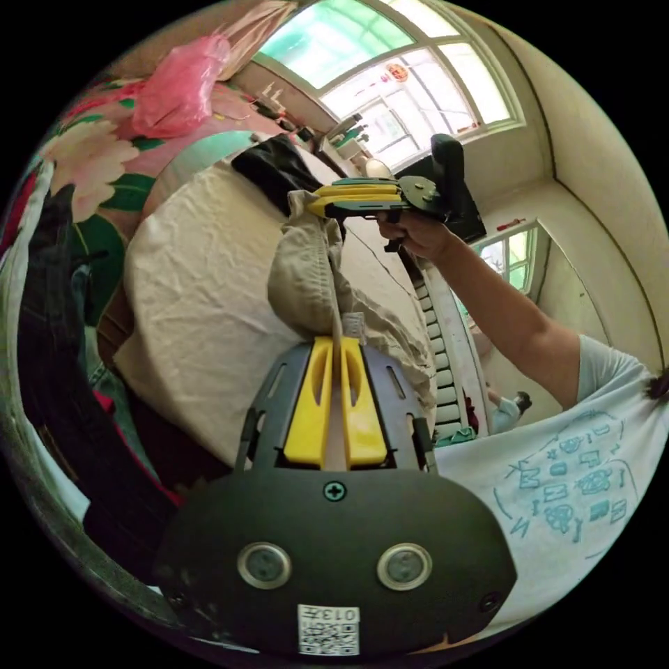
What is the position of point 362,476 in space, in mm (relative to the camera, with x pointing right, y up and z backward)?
(8, -41, -50)

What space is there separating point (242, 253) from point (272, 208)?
179 mm

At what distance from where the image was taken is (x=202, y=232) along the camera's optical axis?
22.9 centimetres

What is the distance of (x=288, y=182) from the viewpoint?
1.152 feet

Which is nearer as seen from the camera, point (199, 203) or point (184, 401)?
point (184, 401)

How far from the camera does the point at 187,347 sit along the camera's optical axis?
0.187m

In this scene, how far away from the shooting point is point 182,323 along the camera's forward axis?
188mm

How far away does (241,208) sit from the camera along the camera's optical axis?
0.985 feet

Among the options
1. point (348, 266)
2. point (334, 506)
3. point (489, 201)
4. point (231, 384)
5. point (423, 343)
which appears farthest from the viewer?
point (489, 201)

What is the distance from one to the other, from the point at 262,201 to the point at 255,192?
0.028 metres

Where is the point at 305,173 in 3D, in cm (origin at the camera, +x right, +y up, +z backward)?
(-8.9, 46.4, -42.7)

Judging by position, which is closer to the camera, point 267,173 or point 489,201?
point 267,173

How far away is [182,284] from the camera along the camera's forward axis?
196mm

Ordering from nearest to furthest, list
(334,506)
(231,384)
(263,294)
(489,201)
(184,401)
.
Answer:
(334,506), (184,401), (231,384), (263,294), (489,201)

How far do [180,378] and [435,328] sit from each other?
175.3cm

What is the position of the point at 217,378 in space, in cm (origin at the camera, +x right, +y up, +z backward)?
(-14.4, -4.7, -20.7)

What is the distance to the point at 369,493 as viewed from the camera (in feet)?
0.147

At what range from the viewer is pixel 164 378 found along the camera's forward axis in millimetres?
156

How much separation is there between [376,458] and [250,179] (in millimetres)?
536

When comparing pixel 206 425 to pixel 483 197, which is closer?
pixel 206 425

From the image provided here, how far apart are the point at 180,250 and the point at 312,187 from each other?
1.319 feet

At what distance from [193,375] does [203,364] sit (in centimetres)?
2.0

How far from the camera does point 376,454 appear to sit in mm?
63
